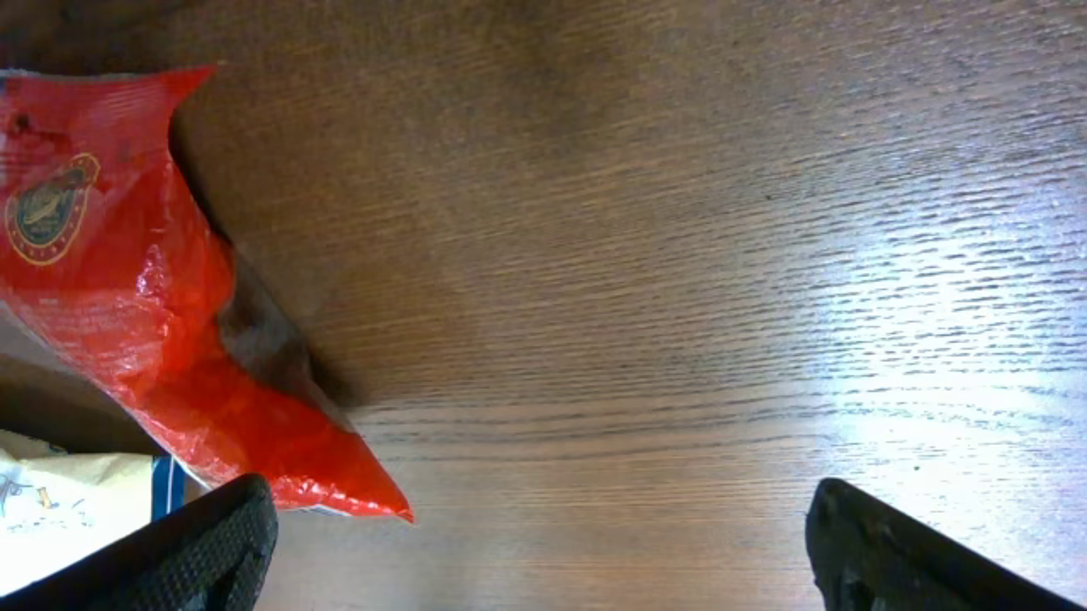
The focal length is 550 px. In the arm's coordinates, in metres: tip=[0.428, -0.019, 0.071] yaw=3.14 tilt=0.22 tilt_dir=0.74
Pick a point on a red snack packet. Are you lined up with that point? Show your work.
Red snack packet: at (119, 270)
Going straight down, the gripper lands at: (583, 279)
Gap right in the image ≈ -0.120 m
Gap up in the image ≈ 0.010 m
Image right, in the arm's axes = (cos(yaw), sin(yaw)) = (cos(3.14), sin(3.14)) = (-1.000, 0.002)
Image up, in the arm's axes = (-sin(yaw), cos(yaw)) = (-0.002, -1.000)
Move = gap right × image right + gap up × image up = -0.120 × (-1.000, 0.002) + 0.010 × (-0.002, -1.000) = (0.120, -0.010) m
Goal = tip + move = (0.428, -0.019) + (0.120, -0.010) = (0.548, -0.029) m
Distance to move = √(0.120² + (-0.010)²) = 0.120 m
Lined up (within 0.02 m)? 0.120 ≥ 0.02, so no
